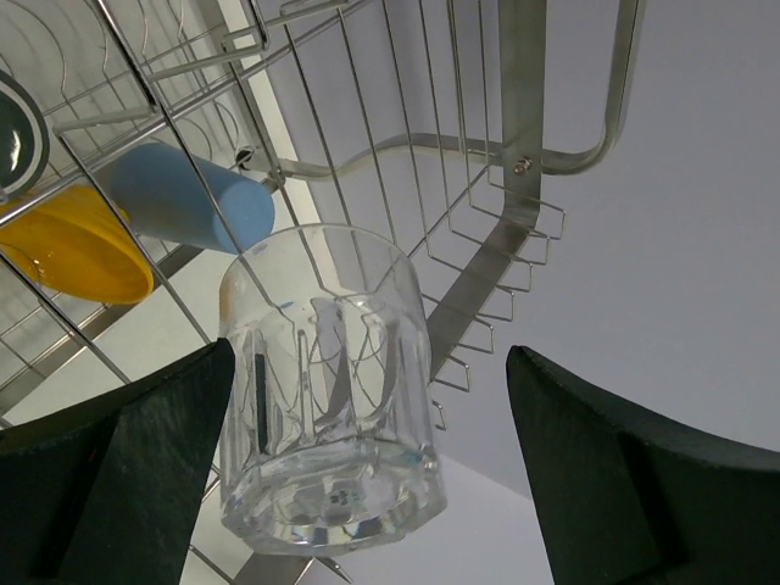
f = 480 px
Operator: Splitting the image down the middle, would the right piece hold more or less of the yellow bowl at (x=85, y=256) than the left piece?
Robot: Less.
Operator: Would a small leftward step of the gripper, as seen by the wrist camera, shrink its side-to-side gap to the light blue cup at (x=155, y=185)?
Robot: Yes.
